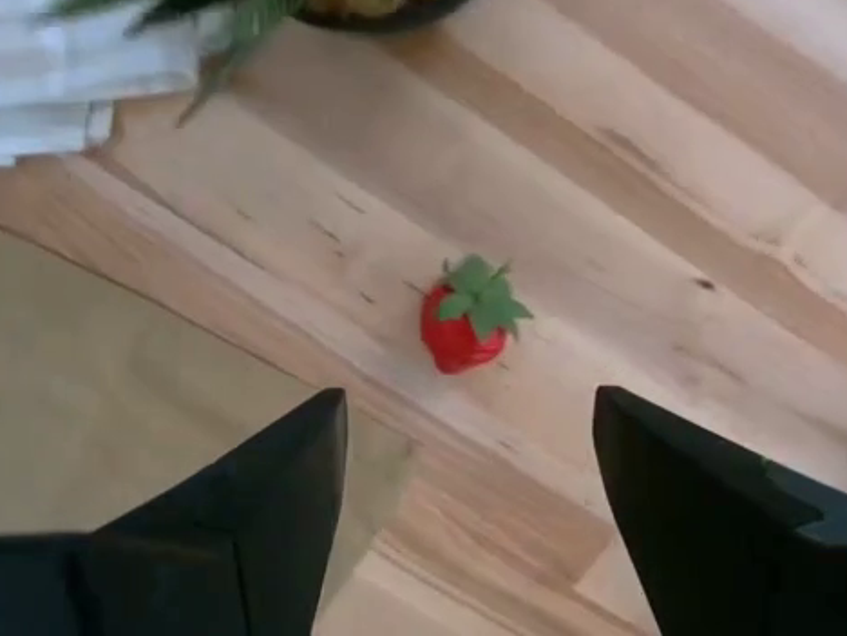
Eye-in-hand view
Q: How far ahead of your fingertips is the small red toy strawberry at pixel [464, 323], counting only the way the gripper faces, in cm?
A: Roughly 10 centimeters.
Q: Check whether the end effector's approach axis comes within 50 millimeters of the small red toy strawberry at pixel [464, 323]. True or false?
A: true
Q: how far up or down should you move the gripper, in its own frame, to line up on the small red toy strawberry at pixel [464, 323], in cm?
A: 2 centimeters down.
